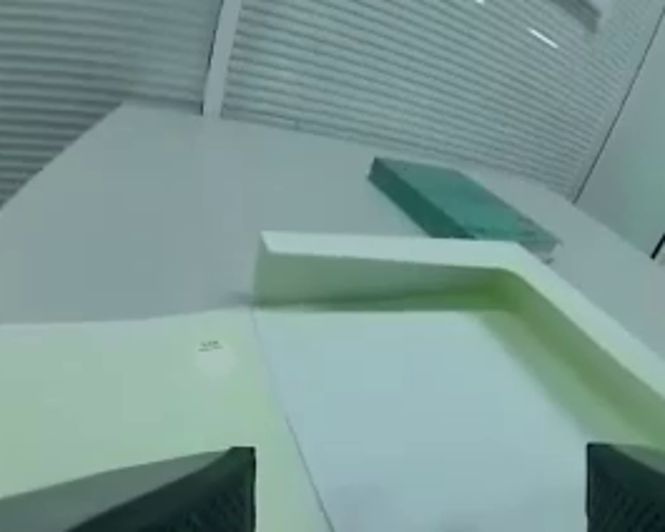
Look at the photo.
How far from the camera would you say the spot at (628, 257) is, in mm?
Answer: ~553 millimeters
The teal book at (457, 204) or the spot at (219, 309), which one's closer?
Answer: the spot at (219, 309)
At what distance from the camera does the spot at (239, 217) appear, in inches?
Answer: ~14.5 inches
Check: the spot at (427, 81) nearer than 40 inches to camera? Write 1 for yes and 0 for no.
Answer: 1
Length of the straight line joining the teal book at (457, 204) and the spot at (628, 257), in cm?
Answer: ~40.6 centimeters
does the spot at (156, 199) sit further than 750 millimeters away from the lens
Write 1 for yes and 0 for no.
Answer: 0
